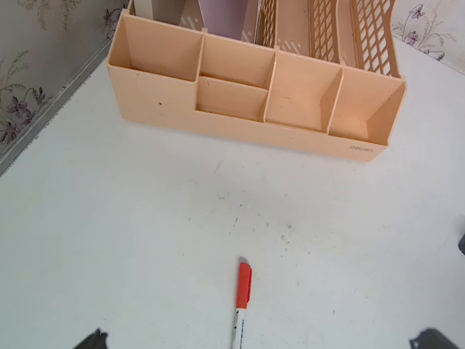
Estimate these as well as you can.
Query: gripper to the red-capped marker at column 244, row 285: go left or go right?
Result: left
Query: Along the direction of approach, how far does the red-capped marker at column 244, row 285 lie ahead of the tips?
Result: 178 mm
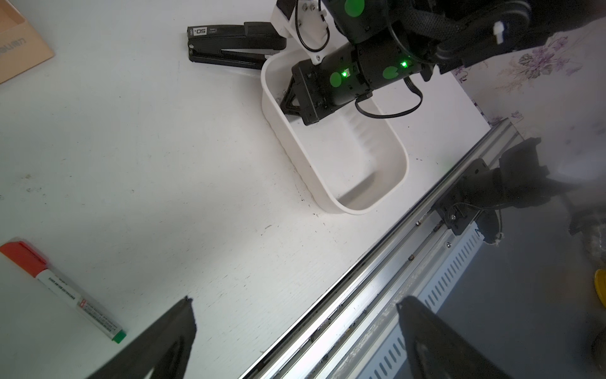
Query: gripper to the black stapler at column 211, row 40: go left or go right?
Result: left
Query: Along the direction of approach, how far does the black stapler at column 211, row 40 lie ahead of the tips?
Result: 306 mm
